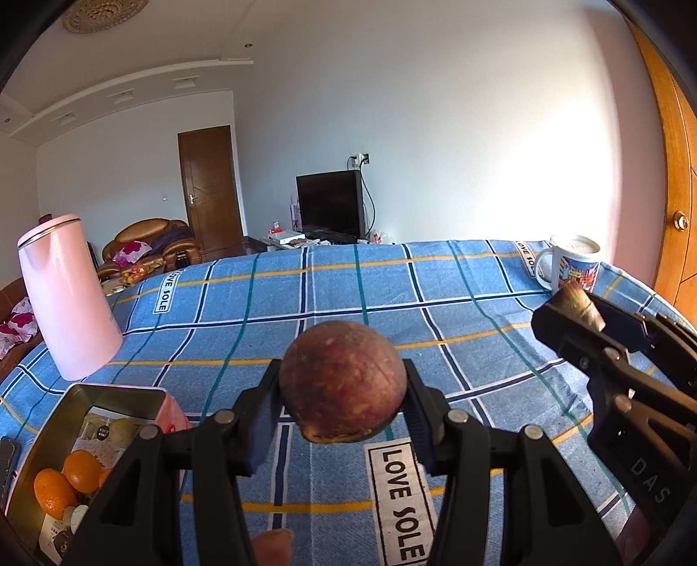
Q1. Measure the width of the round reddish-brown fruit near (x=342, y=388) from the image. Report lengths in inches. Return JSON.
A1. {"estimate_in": 1.8}

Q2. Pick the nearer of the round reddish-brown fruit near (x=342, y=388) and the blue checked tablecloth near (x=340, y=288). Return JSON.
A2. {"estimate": "round reddish-brown fruit"}

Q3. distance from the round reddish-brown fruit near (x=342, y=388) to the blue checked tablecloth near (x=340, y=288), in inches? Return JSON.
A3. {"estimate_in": 11.2}

